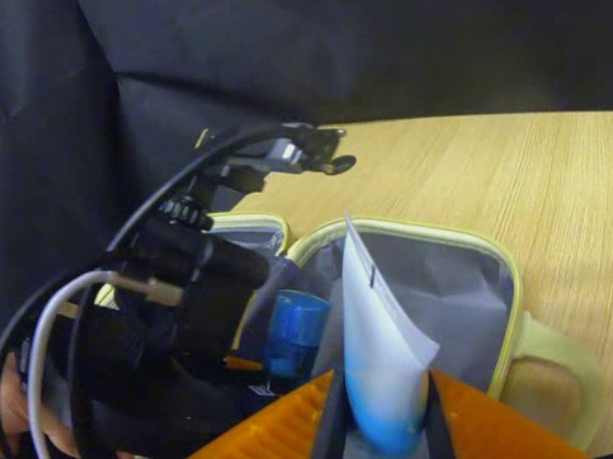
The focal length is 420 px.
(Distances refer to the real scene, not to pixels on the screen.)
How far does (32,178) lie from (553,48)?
3.090ft

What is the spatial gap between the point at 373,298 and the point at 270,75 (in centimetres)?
62.4

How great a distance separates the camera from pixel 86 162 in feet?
2.593

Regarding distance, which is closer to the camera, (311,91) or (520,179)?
(520,179)

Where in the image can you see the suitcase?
(505, 288)

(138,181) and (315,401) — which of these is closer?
(315,401)

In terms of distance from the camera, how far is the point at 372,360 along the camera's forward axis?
0.392ft

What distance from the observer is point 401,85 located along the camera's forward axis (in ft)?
1.811

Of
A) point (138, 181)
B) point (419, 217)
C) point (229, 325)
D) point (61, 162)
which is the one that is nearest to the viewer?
point (229, 325)

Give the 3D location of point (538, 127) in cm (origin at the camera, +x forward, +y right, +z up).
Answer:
(46.3, 30.6, 15.2)

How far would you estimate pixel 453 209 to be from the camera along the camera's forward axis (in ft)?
1.403

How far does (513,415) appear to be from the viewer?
0.329ft

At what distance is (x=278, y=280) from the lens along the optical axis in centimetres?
35.0

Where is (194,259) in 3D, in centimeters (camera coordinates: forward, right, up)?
(18.7, -5.3, -1.6)

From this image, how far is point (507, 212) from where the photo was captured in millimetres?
388

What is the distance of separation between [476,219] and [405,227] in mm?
120

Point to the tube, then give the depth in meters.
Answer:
(378, 351), 0.119 meters

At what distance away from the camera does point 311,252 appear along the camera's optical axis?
0.374 meters

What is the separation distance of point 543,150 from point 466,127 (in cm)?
13.9
